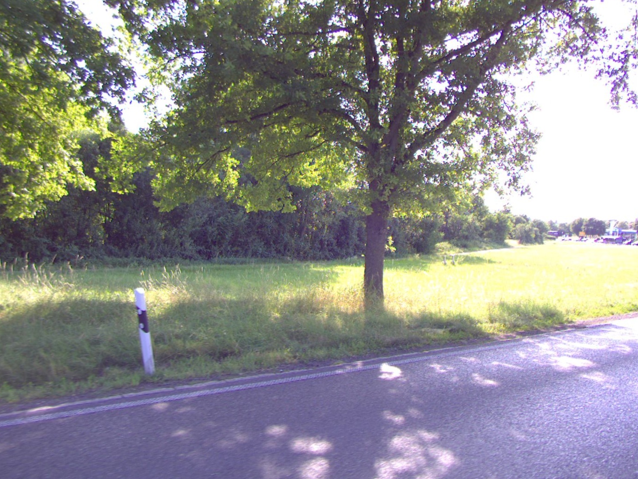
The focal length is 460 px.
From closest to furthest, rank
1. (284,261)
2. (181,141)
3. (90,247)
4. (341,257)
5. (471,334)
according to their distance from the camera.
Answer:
(471,334), (181,141), (90,247), (284,261), (341,257)

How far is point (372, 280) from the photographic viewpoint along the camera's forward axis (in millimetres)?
12921

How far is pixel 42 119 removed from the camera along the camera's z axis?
10427 millimetres

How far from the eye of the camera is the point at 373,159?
40.3 ft

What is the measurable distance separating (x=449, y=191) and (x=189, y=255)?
21.8 metres

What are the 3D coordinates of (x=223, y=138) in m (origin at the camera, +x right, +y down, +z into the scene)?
(-2.21, -2.24, 10.46)

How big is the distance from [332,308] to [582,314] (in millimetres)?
6120

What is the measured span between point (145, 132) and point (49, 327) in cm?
559

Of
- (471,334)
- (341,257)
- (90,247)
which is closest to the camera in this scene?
(471,334)

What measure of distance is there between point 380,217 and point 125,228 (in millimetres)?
19564

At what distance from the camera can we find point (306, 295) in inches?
432

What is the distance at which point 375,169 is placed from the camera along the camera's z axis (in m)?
11.4

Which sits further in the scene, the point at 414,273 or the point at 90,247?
the point at 414,273

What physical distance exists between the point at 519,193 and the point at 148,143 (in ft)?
35.5

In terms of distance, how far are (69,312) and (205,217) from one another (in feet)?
84.5

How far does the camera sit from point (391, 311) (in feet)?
32.5

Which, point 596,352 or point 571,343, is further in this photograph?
point 571,343

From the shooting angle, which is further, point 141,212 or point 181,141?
point 141,212

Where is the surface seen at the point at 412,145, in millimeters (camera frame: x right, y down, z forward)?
(2434, -2350, 12214)

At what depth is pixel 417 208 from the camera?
13.7m

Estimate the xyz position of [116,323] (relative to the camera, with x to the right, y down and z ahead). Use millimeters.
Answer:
(-3478, 1384, 7619)

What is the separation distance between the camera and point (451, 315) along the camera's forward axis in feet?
32.5

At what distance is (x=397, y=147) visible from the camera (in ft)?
39.7
